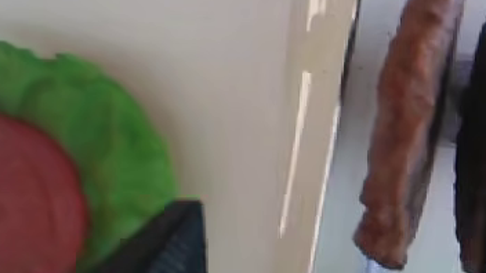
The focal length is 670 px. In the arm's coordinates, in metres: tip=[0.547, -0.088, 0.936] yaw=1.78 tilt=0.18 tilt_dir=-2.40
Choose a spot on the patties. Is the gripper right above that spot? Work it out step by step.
Patties: at (406, 122)
Spot straight below the gripper: (362, 149)
Offset right in the image ~ 0.012 m
Offset up in the image ~ 0.009 m
Image right, in the arm's axes = (cos(yaw), sin(yaw)) = (cos(1.78), sin(1.78)) = (-0.208, 0.978)
Image up, in the arm's axes = (-sin(yaw), cos(yaw)) = (-0.978, -0.208)
Move = offset right * image right + offset up * image up = 0.012 * (-0.208, 0.978) + 0.009 * (-0.978, -0.208) = (-0.011, 0.010) m
Target = tip + move = (0.547, -0.088) + (-0.011, 0.010) = (0.536, -0.078) m
Length of the move = sqrt((-0.011)**2 + 0.010**2) = 0.015 m
Lined up (within 0.02 m)? 0.015 < 0.02, so yes
